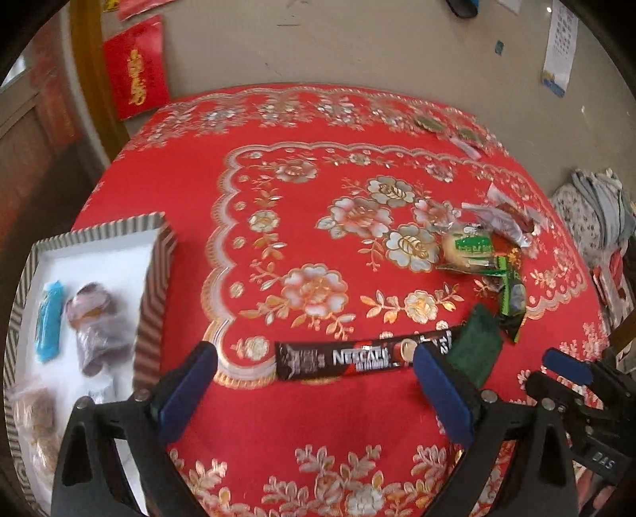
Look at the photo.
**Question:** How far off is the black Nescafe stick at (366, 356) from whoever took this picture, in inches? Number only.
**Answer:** 6.0

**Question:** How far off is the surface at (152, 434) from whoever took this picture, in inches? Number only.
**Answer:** 1.9

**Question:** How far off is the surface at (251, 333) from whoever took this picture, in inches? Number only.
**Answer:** 6.5

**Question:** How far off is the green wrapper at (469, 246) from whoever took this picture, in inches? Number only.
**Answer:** 7.3

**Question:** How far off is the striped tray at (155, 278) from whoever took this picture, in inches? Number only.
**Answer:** 5.9

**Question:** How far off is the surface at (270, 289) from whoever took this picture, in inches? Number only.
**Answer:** 7.2

